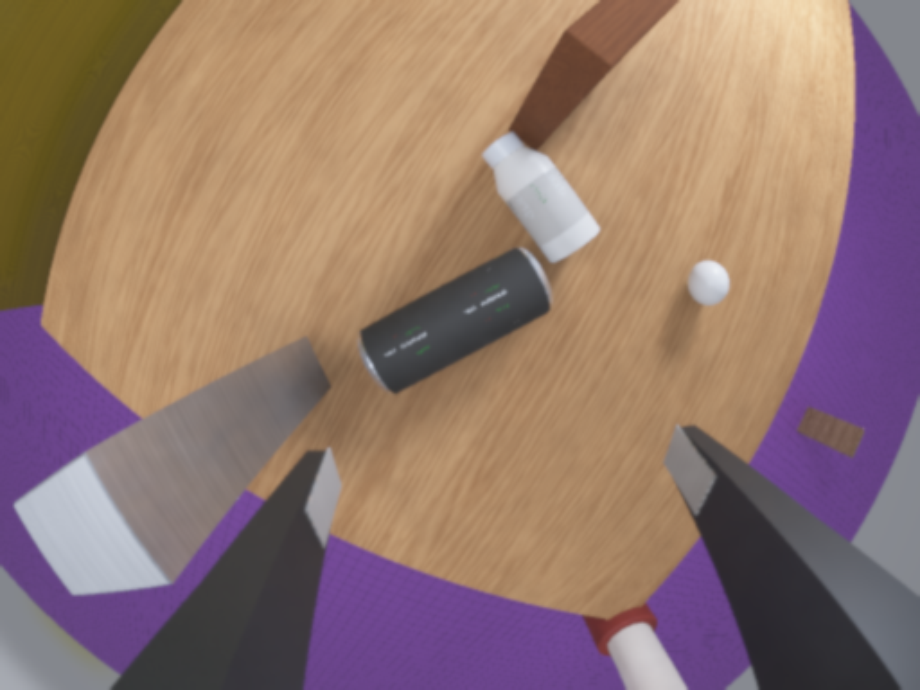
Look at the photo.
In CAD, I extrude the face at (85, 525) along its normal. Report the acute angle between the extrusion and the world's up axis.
0°
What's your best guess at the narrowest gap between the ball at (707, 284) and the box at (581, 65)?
6.6 inches
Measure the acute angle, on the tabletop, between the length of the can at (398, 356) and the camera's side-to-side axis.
28°
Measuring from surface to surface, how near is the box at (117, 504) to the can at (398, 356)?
1.7 inches
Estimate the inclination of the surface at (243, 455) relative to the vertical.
0°
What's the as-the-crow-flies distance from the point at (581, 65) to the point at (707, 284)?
8.4 inches
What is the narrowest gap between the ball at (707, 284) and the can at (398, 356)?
5.5 inches
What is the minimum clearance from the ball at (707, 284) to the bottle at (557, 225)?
4.1 inches
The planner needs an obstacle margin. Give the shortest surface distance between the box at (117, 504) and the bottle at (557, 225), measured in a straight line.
7.2 inches
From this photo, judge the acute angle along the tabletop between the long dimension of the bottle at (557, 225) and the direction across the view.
52°
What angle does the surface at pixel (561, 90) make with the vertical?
0°
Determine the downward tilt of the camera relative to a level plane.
79°
